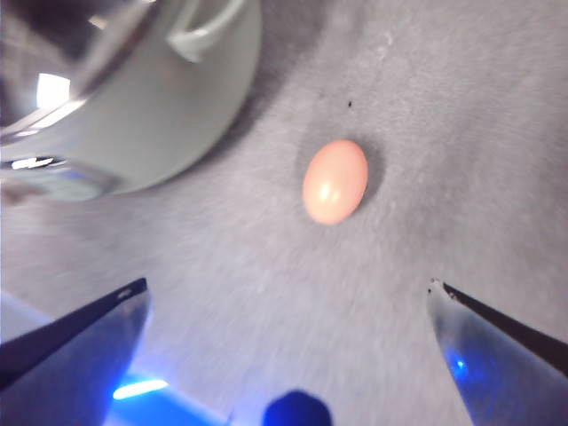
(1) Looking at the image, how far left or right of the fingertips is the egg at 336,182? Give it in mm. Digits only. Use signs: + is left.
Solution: -31
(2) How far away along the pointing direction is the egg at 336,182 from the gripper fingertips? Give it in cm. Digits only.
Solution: 14.2
